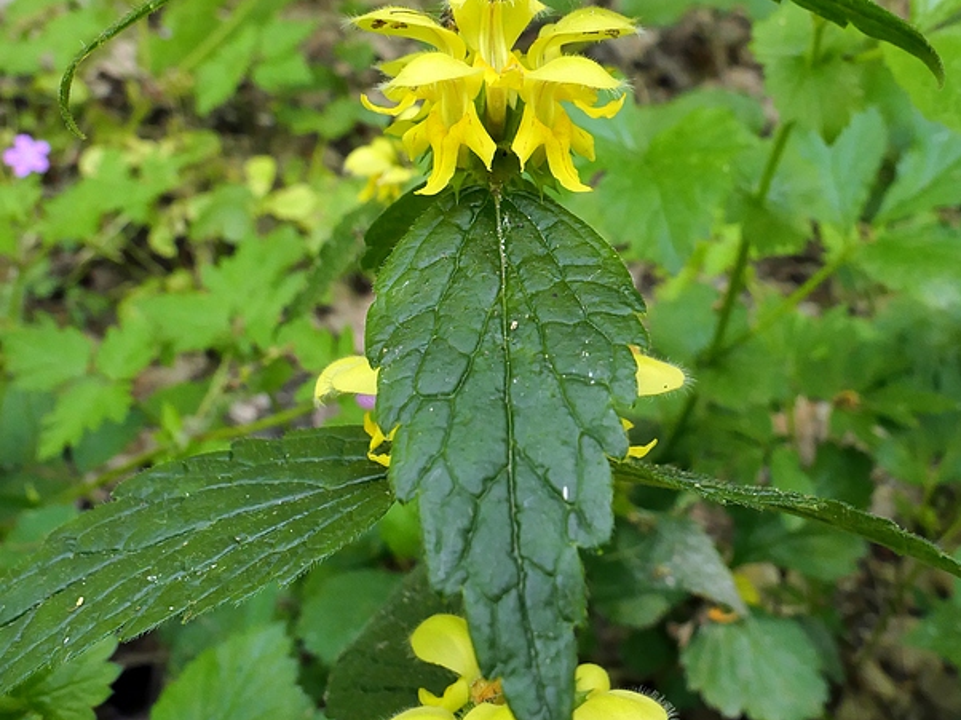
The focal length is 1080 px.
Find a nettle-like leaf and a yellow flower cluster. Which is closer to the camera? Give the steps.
Nettle-like leaf: at (510, 422), depth: about 9.9 cm
Yellow flower cluster: at (366, 393), depth: about 12.9 cm
Comparison: 9.9 < 12.9
Answer: nettle-like leaf
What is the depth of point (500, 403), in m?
0.100
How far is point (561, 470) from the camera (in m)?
0.098
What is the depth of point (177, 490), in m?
0.118
